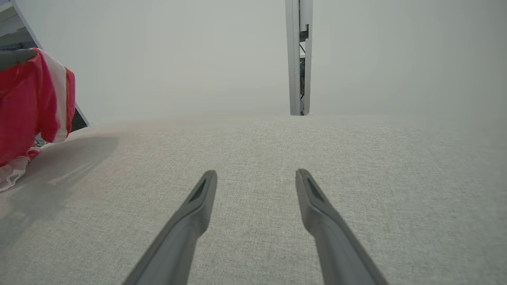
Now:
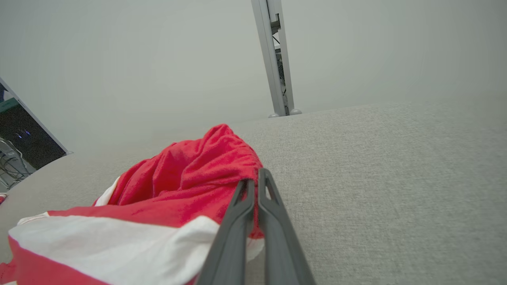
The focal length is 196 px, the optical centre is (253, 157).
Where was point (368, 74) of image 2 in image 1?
[382, 91]
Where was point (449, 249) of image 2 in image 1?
[431, 221]
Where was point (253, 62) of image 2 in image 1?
[278, 66]
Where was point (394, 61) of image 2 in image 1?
[408, 82]
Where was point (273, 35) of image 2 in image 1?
[300, 44]
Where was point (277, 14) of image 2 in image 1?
[307, 25]
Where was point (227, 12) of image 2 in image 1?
[262, 17]
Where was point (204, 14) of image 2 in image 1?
[240, 16]
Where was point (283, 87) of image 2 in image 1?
[302, 92]
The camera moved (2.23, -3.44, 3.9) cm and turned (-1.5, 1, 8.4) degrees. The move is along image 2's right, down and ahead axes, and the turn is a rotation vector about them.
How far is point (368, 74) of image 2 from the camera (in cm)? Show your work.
In image 1: (382, 91)
Lens distortion: small
Without the rotation = (382, 91) rotated by (1.5, -1, -8.4) degrees = (367, 68)
Parallax in y = 68 - 74 = -6 px, too small to triangulate
Depth: about 53.0 cm
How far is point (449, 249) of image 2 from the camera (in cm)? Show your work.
In image 1: (431, 221)
Lens distortion: too large to triangulate
Depth: about 12.5 cm
